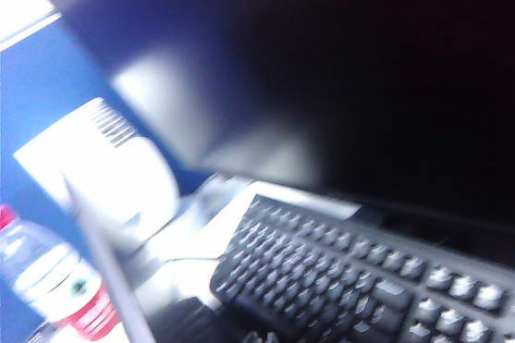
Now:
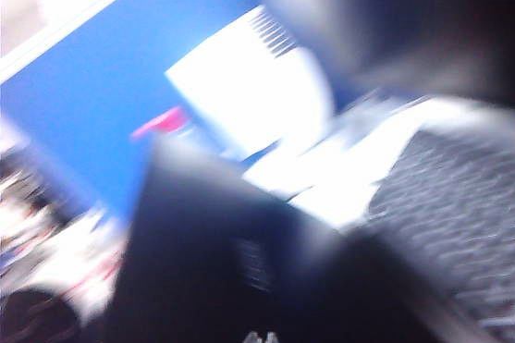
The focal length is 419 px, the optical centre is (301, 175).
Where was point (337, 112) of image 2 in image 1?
[182, 194]
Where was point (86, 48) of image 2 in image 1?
out of view
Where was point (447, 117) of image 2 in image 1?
[271, 195]
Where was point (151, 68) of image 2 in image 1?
out of view
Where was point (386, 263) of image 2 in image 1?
[226, 331]
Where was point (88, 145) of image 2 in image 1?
out of view
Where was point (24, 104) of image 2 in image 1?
out of view
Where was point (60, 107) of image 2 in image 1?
out of view
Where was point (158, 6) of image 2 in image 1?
out of view
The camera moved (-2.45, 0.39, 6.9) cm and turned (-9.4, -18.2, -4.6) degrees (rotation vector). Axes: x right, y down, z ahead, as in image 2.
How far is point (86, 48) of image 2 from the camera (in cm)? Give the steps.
Same point in image 1: out of view, so can't triangulate
Depth: about 70.7 cm
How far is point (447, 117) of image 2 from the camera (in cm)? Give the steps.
Same point in image 1: (271, 195)
Lens distortion: small
With the camera's turn undone = (271, 195) rotated by (9.4, 18.2, 4.6) degrees = (408, 128)
Shift in x = 408 - 447 = -39 px
Pixels from centre = 408 - 301 = 107 px
Depth = (focal length * move right - pixels from centre * move ahead) / shift = (419 * (-2.45) - 107 * 6.9) / (-39) = (-1026.55 - 738.3) / (-39) = -1764.85 / (-39) = 45.3 cm
